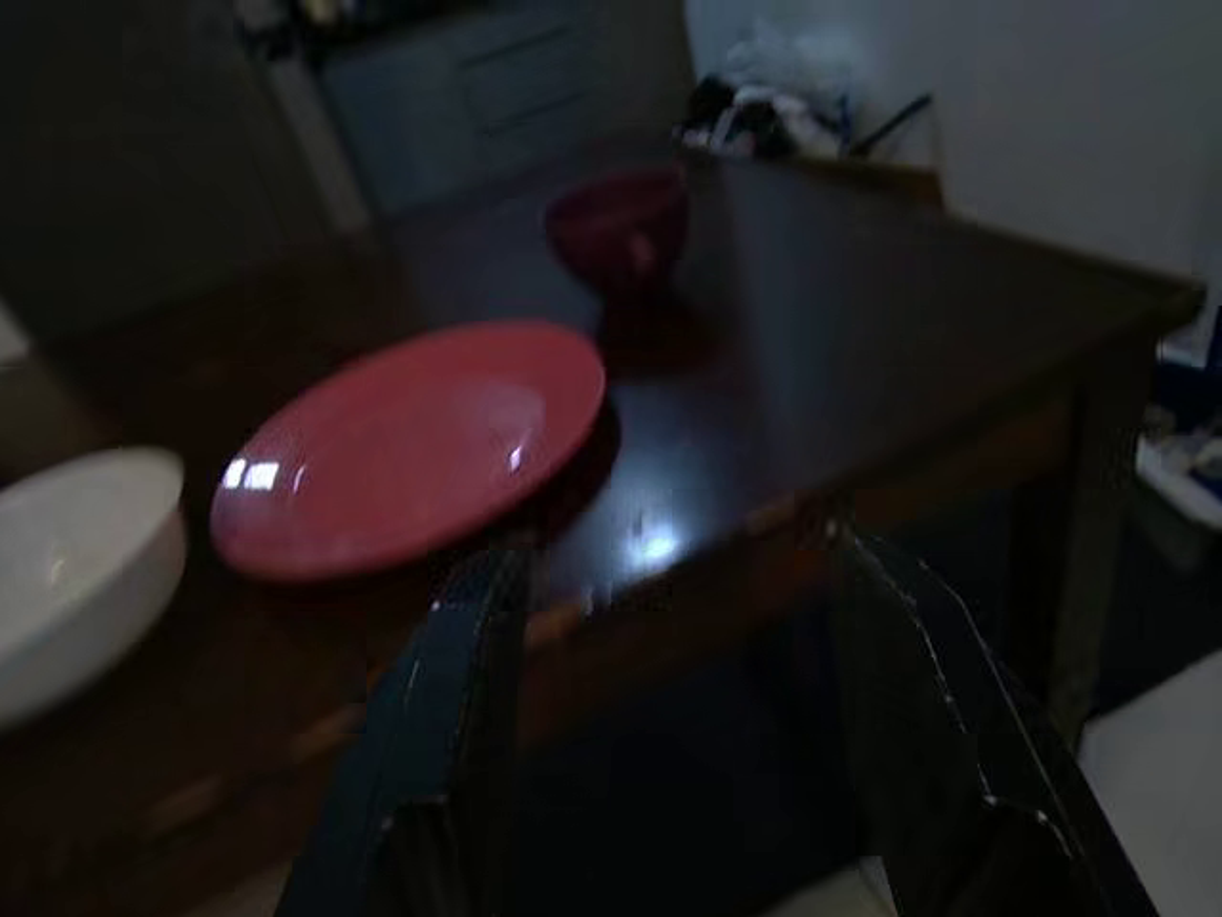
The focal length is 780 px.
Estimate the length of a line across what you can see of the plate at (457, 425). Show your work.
True span ≈ 19.7 cm
Edge pixels: (214, 542), (598, 358)
Span in pixels = √((598 - 214)² + (542 - 358)²) = 426 px
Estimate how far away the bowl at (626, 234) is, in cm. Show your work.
True span ≈ 7.9 cm
Edge pixels: (555, 249), (686, 223)
Span in pixels = √((686 - 555)² + (249 - 223)²) = 134 px
Distance from the camera = focal length × true span / span in pixels = 780 × 7.9 / 134 = 46.0 cm
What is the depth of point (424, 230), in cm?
80.8
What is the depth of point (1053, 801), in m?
0.065
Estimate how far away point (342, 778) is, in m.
0.067
